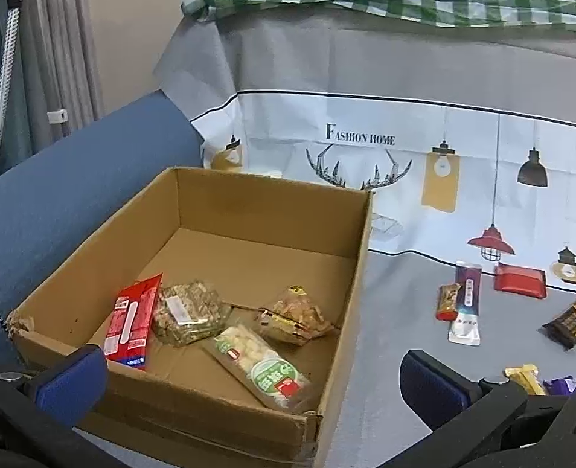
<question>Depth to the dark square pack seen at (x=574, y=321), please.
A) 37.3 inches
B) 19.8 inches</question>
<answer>B) 19.8 inches</answer>
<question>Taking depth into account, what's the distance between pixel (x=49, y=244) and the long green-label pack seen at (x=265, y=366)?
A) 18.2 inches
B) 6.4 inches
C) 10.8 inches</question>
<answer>C) 10.8 inches</answer>
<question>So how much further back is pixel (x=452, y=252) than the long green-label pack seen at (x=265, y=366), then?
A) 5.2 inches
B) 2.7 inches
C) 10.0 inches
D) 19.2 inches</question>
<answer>C) 10.0 inches</answer>
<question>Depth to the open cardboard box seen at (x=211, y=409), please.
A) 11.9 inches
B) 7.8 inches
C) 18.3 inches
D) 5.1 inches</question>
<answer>A) 11.9 inches</answer>
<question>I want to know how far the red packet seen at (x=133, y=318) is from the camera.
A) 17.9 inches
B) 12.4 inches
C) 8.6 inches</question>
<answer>A) 17.9 inches</answer>
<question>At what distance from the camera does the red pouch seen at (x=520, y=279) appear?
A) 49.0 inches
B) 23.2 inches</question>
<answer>B) 23.2 inches</answer>
